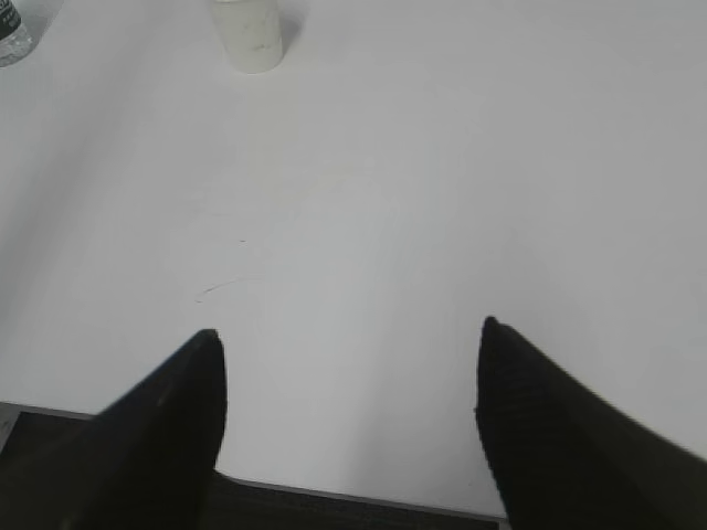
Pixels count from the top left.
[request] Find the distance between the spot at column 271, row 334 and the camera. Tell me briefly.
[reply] Approximately 14.5 inches.
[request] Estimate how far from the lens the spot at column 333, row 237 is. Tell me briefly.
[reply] Roughly 16.1 inches from the viewpoint.
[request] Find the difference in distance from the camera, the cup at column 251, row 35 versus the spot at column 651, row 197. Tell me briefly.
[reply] It's 3.3 inches farther away.
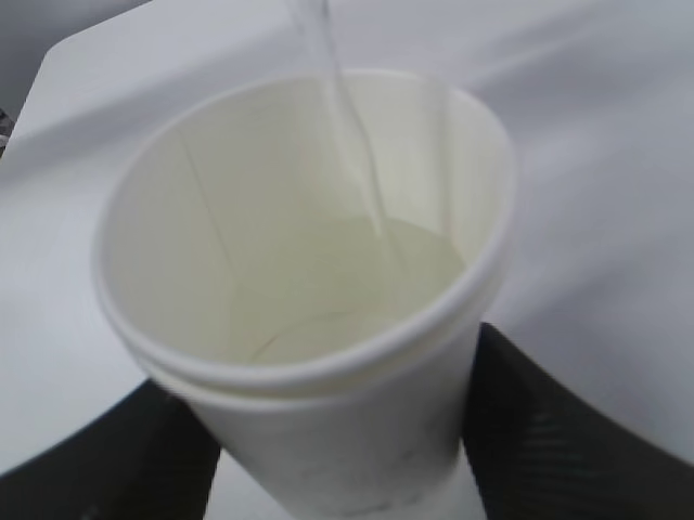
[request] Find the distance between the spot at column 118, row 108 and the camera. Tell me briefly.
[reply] Approximately 17.5 inches.
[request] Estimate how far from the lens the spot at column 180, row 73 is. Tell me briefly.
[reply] Roughly 18.0 inches from the viewpoint.
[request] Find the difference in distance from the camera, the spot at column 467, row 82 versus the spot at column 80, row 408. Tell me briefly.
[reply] It's 3.2 inches farther away.
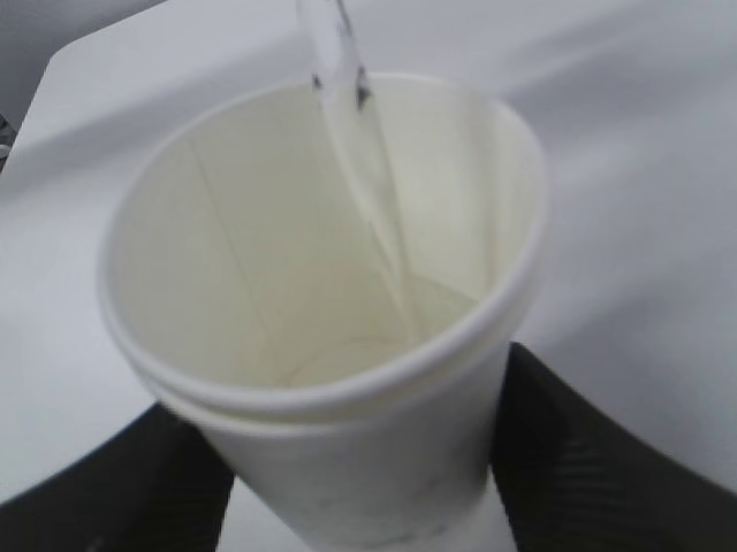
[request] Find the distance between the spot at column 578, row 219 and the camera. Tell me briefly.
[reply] Approximately 9.1 inches.
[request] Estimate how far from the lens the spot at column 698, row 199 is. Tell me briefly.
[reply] Roughly 8.6 inches from the viewpoint.
